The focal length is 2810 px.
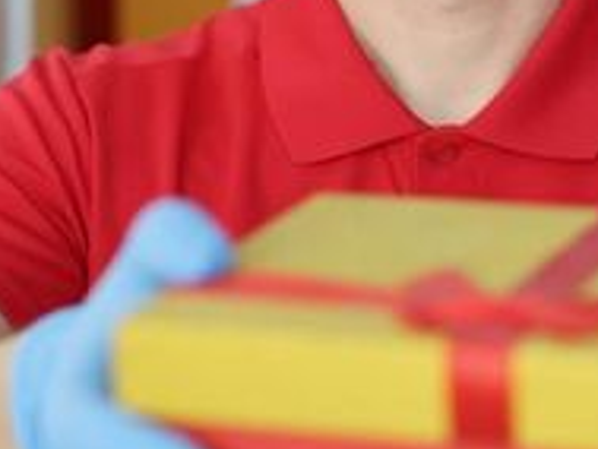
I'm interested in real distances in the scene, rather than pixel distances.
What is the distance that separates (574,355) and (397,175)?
2.13ft

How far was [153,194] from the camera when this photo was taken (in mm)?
1457

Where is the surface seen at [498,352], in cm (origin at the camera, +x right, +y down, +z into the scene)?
(5, 4, 82)

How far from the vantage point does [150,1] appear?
93.2 inches

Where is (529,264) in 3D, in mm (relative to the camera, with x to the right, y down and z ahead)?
(72, 12, 927)

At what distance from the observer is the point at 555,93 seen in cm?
147

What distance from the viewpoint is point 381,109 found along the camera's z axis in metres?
1.46

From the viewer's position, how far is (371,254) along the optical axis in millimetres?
942

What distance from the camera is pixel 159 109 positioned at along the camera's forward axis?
1473 millimetres

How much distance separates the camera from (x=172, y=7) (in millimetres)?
2363

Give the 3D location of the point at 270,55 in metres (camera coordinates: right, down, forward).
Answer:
(-0.01, -0.09, 1.49)

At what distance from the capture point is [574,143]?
146 cm

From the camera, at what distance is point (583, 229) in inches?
39.3

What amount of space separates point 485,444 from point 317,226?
0.19 metres
